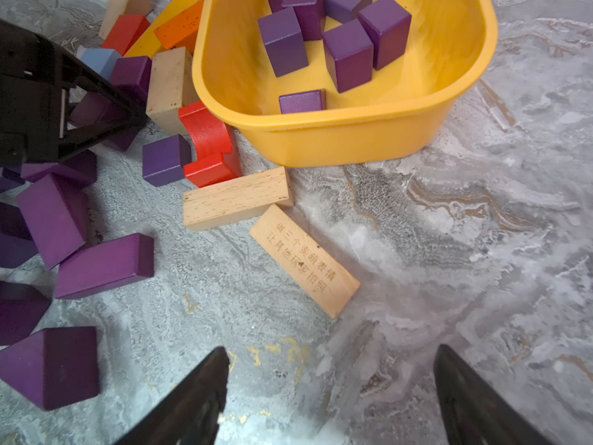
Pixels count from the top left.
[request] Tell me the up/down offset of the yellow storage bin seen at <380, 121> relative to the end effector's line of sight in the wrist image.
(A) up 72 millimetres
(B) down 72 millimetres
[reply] A
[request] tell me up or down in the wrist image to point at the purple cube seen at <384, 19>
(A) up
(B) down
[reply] A
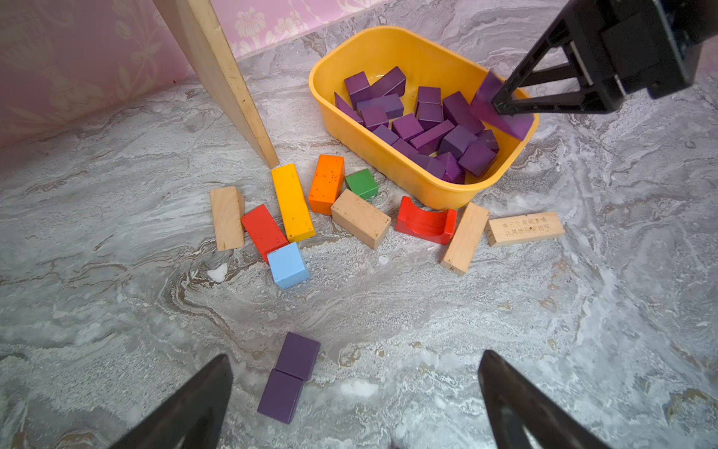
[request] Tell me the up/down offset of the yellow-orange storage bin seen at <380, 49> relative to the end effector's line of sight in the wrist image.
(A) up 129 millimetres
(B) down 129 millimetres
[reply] A
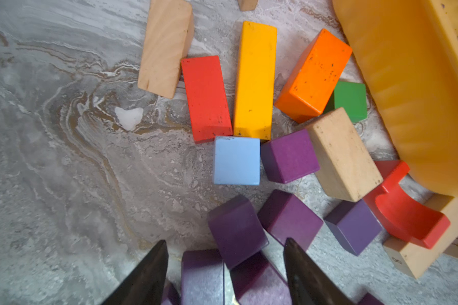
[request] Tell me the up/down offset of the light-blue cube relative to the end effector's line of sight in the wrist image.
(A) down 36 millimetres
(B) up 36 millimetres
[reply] B
